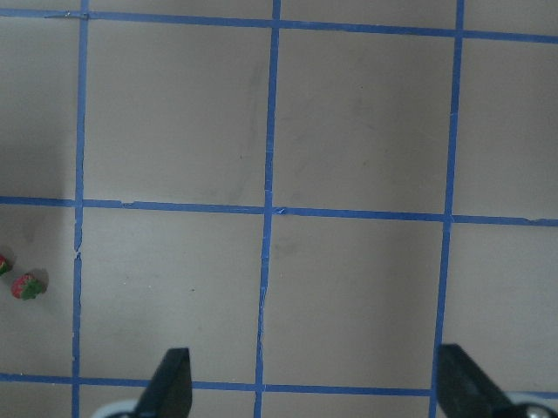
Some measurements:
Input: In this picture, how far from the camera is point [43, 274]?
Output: 52.5 cm
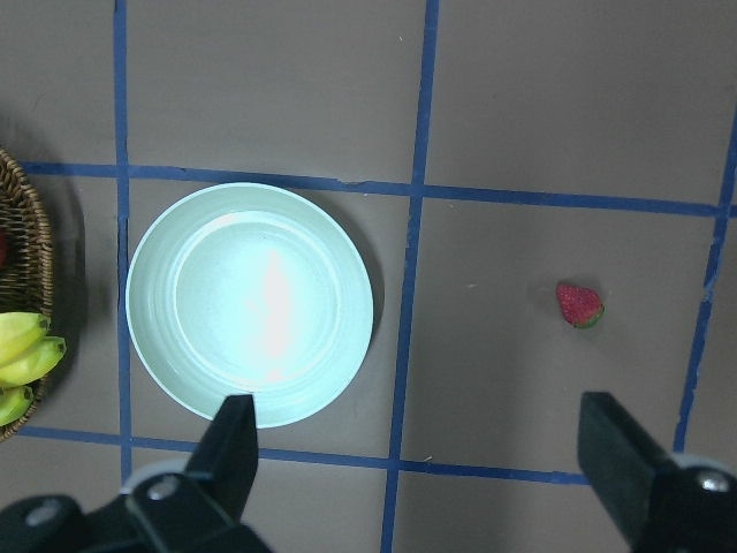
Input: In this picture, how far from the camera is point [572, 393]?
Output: 45.0 cm
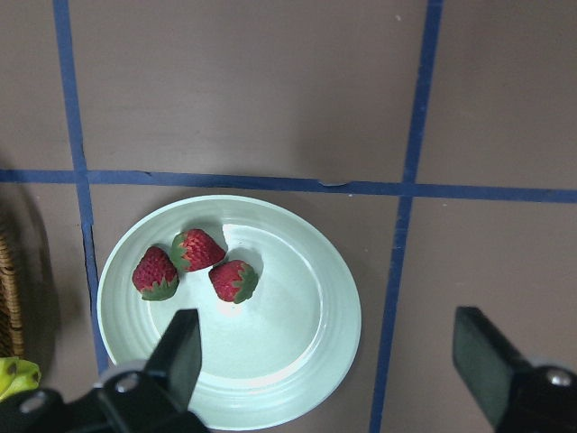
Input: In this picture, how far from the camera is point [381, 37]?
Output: 26.7 cm
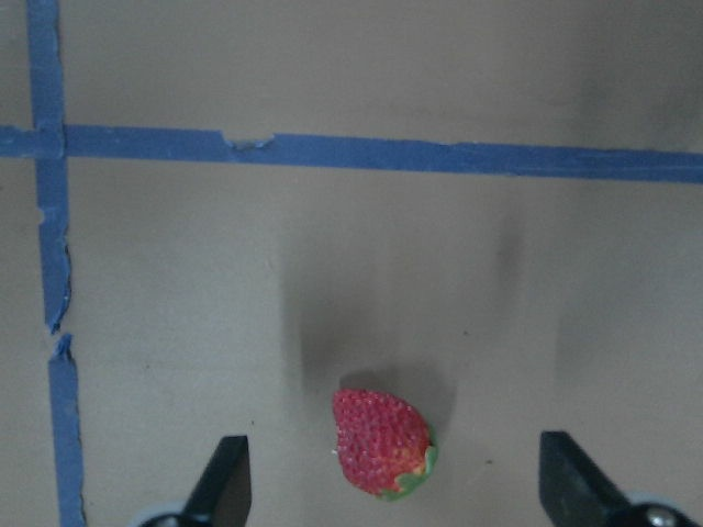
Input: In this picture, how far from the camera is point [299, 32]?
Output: 15.7 cm
